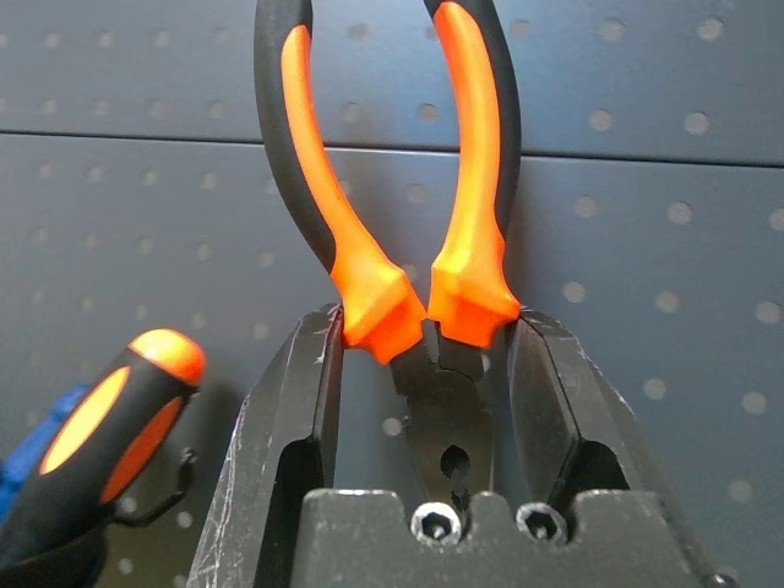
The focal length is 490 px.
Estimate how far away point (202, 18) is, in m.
0.179
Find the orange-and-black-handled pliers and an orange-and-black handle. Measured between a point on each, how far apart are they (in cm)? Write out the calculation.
Orange-and-black-handled pliers: at (472, 300), depth ≈ 9.7 cm
Orange-and-black handle: at (113, 434), depth ≈ 12.9 cm
Gap in the image plane ≈ 9.7 cm
Depth gap = 12.9 - 9.7 = 3.2 cm
Total distance = √(gap in the image plane² + depth gap²) = √(9.7² + 3.2²) = 10.2 cm
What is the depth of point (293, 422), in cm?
7.3
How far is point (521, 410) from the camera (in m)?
0.097
